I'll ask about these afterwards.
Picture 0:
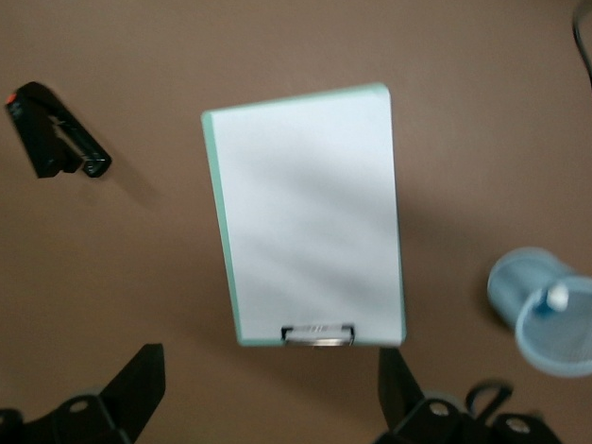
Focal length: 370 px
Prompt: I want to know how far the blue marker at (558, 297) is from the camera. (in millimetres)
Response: Approximately 303 mm.

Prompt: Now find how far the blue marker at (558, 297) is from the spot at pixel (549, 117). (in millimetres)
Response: Approximately 194 mm.

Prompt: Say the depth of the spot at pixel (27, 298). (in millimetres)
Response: Approximately 557 mm.

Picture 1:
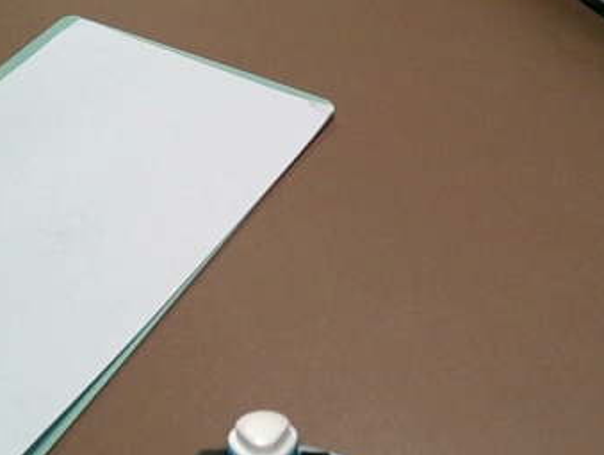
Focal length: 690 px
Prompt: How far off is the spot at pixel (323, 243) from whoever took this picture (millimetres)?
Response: Approximately 334 mm.

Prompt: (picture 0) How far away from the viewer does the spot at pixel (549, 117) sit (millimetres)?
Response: Approximately 378 mm.

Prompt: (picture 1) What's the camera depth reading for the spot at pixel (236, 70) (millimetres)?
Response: Approximately 425 mm.

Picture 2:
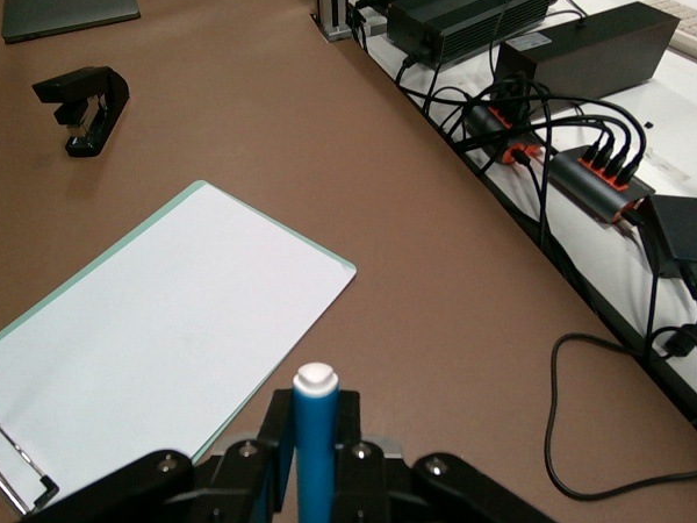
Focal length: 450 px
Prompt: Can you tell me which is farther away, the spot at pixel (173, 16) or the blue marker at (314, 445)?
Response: The spot at pixel (173, 16).

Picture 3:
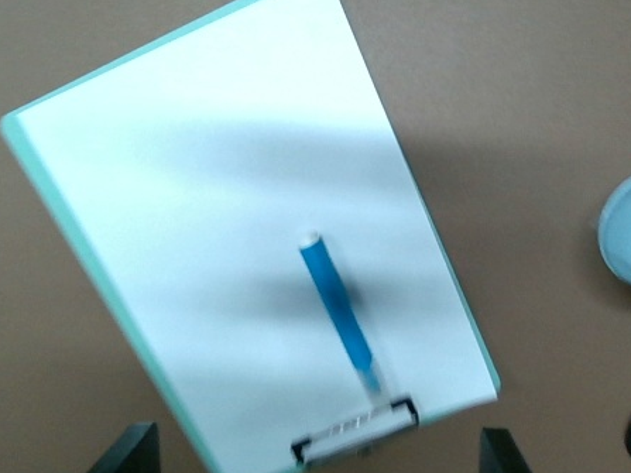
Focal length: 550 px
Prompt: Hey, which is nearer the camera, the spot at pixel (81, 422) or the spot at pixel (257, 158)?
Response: The spot at pixel (257, 158).

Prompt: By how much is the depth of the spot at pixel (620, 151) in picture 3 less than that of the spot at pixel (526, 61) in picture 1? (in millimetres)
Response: 62 mm.

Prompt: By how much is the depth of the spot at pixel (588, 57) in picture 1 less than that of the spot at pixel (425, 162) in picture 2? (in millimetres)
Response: 129 mm.

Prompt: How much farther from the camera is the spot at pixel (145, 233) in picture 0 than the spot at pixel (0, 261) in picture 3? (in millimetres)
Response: 115 mm.

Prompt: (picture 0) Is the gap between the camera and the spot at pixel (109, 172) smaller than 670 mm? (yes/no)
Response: Yes.

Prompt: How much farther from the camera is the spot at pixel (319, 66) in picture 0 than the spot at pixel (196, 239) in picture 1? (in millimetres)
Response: 70 mm.

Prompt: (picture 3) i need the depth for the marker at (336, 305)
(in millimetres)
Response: Approximately 364 mm.

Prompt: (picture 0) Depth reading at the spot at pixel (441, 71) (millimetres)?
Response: Approximately 389 mm.

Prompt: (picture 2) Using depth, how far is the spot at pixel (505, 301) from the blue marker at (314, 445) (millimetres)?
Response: Approximately 304 mm.

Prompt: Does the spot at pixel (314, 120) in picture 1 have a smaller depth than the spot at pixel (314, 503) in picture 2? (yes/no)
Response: No.

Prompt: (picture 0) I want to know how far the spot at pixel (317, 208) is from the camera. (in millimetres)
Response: Approximately 442 mm.

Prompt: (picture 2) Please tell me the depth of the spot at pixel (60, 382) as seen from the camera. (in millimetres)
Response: Approximately 365 mm.

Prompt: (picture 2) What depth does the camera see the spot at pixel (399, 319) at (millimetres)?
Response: Approximately 399 mm.

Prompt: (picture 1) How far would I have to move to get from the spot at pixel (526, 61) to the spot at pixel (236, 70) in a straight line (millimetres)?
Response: Approximately 172 mm.

